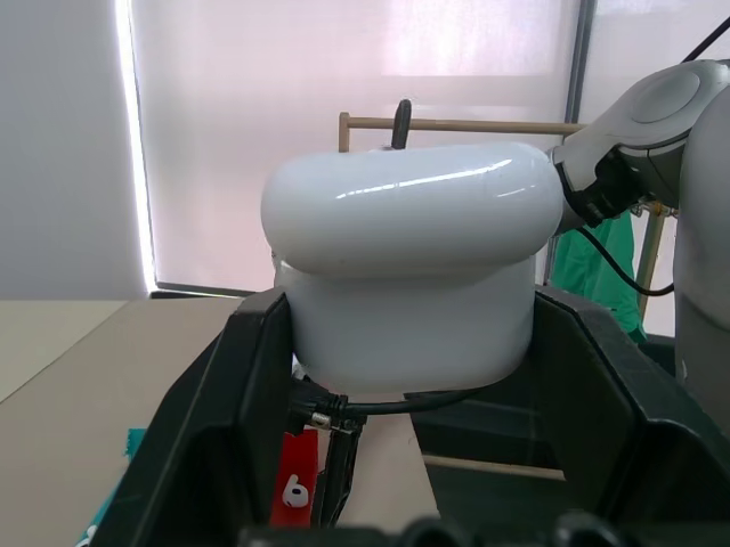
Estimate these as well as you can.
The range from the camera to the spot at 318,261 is 0.08 meters.
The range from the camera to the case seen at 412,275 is 0.08 meters.
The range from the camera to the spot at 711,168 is 0.23 meters.
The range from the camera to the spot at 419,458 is 0.36 meters.
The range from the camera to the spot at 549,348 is 0.08 meters.
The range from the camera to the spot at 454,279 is 0.08 meters.
